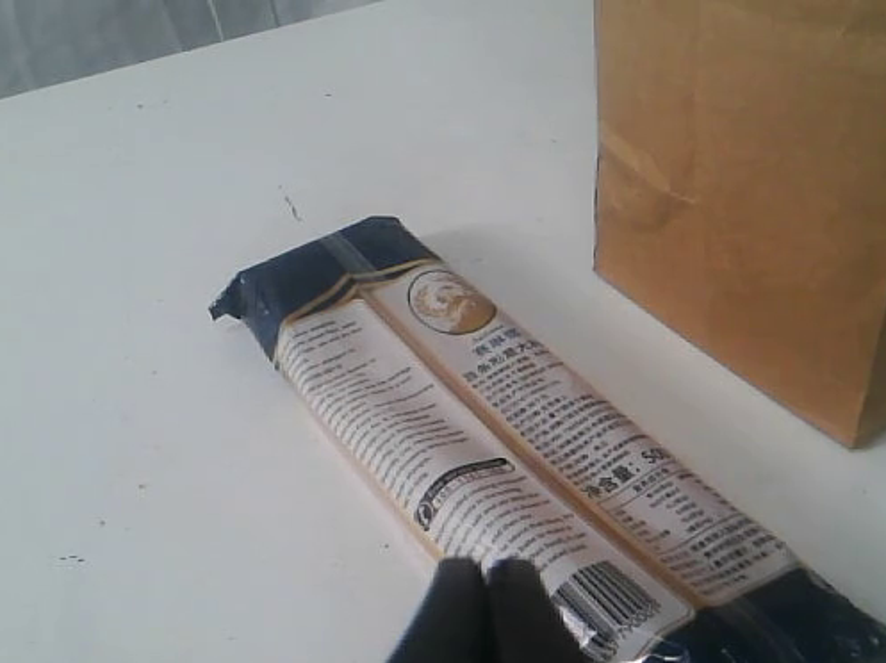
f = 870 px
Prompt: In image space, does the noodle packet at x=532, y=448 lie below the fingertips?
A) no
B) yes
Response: A

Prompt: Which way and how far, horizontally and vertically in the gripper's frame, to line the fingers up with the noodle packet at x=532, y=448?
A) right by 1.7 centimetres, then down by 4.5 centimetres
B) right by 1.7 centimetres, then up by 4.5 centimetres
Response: A

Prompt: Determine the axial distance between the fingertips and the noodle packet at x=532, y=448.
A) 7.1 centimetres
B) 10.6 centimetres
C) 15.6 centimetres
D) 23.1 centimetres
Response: C

